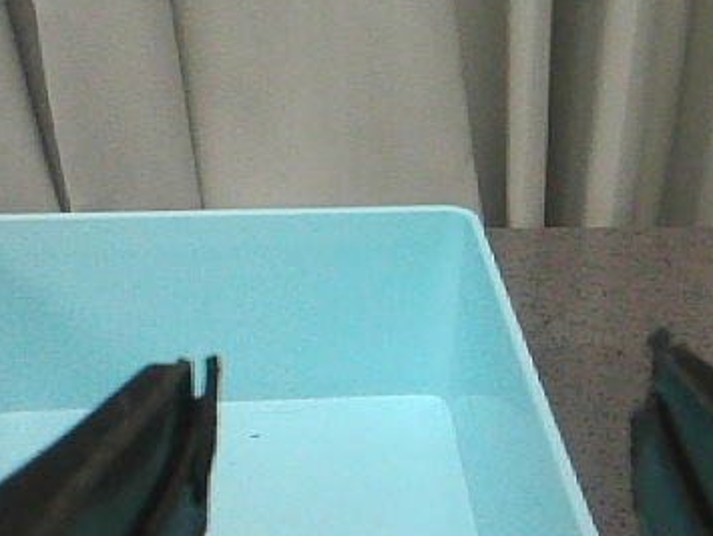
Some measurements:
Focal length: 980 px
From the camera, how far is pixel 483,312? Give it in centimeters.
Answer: 40.0cm
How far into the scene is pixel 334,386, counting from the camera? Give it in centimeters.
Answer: 48.3cm
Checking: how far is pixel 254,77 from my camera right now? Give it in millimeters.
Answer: 623mm
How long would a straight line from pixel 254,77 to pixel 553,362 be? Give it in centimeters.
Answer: 26.0cm
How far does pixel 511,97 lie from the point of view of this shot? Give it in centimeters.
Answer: 63.6cm
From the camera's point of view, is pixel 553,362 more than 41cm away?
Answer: yes
